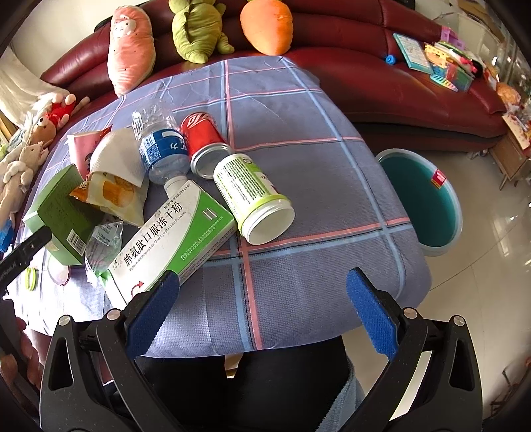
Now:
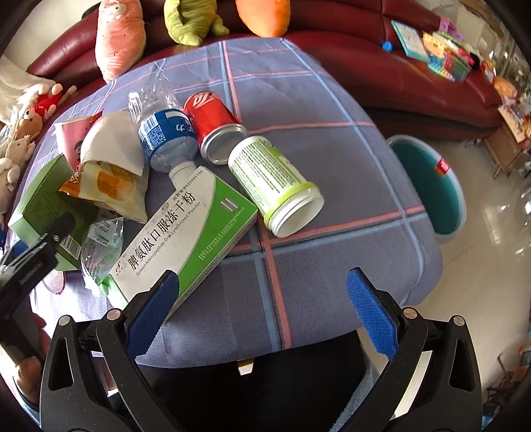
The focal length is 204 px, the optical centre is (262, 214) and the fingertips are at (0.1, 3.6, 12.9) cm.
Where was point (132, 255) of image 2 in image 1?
[128, 253]
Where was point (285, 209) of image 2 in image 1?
[253, 218]
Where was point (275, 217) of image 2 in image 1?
[245, 225]
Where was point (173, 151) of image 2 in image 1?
[169, 166]
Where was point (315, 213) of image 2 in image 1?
[288, 224]
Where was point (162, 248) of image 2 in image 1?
[152, 248]
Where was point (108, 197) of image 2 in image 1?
[111, 204]
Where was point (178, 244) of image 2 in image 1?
[165, 245]
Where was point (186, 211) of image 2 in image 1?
[174, 218]
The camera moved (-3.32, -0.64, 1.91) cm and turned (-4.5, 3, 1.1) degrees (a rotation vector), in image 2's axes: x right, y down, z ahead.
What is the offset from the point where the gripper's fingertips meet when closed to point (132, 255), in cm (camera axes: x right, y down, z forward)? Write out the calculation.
Same point in image 1: (128, 253)
Lens distortion: too large to triangulate
Depth by eye ~ 15.4 cm
Right of the camera ~ -11.7 cm
Down from the camera ~ 3.7 cm
From the fingertips = (right, down, depth) - fingertips = (-11.7, 3.7, 15.4) - (0.1, 3.6, 12.9) = (-11.8, 0.1, 2.5) cm
Between the fingers? no
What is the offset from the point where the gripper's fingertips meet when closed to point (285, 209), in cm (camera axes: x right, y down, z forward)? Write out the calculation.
Same point in image 1: (253, 218)
Lens distortion: small
Corrected for the turn = (253, 218) rotated by (4.5, -3, -1.1) degrees = (242, 202)
Disparity in x = 242 - 285 = -43 px
Pixels from centre = 242 - 262 = -20 px
Depth = (focal length * move right - pixels from centre * move ahead) / disparity = (204 * (-3.32) - (-20) * 1.91) / (-43) = (-677.28 - (-38.2)) / (-43) = -639.08 / (-43) = 14.9 cm
Right of the camera = (x - centre x) * depth / focal length = (285 - 262) * 14.9 / 204 = 1.7 cm
Down from the camera = (y - centre y) * depth / focal length = (209 - 214) * 14.9 / 204 = -0.4 cm
From the fingertips = (right, down, depth) - fingertips = (1.7, -0.4, 14.9) - (0.1, 3.6, 12.9) = (1.6, -4.0, 2.0) cm
Between the fingers? no
